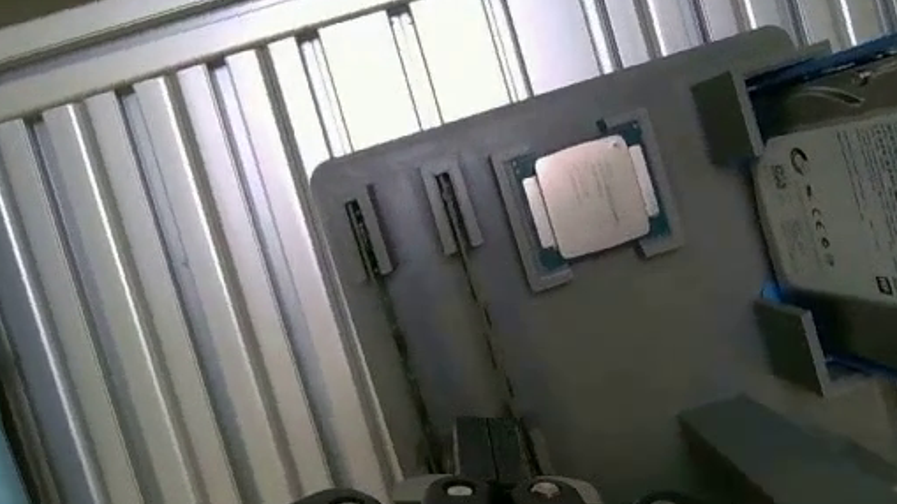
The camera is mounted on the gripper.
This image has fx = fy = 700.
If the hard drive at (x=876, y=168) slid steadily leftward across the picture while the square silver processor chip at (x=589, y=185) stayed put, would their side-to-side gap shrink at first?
yes

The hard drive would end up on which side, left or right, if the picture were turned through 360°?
right

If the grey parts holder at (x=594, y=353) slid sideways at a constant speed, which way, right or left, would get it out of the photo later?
left

